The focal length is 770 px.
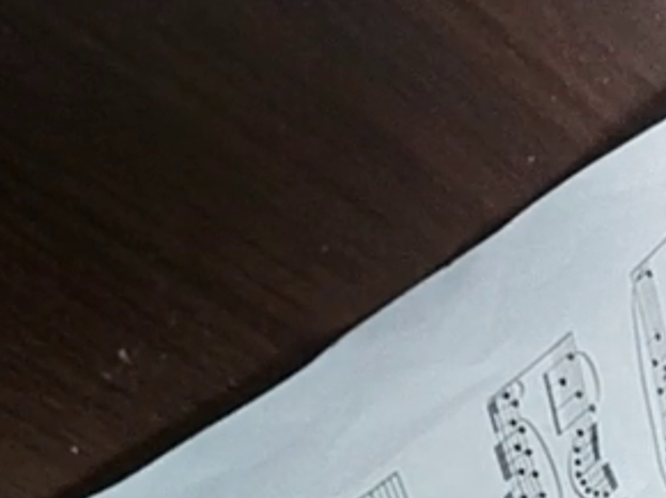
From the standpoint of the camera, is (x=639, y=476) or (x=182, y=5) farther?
(x=639, y=476)

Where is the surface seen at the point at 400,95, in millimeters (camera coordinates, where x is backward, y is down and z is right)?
(-125, -25, 11)

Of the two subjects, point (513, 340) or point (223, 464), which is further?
point (513, 340)

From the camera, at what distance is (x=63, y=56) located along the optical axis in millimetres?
97

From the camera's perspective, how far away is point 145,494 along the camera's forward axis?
0.359 ft

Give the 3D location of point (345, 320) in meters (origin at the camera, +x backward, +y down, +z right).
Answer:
(-0.125, 0.011, 0.002)

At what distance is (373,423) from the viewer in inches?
5.07

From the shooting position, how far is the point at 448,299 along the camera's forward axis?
0.134 m

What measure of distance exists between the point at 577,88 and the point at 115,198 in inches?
3.68

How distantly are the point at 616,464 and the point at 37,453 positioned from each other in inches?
5.00

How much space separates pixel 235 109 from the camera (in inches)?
4.35

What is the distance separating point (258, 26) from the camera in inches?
4.36

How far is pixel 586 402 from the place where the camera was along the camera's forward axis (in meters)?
0.158

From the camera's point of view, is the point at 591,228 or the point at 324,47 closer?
the point at 324,47

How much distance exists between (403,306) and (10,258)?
64mm

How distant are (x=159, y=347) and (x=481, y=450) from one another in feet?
0.225

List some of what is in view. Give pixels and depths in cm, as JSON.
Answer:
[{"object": "page", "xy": [485, 460], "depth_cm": 14.5}]

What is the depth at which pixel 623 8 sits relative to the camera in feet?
0.501
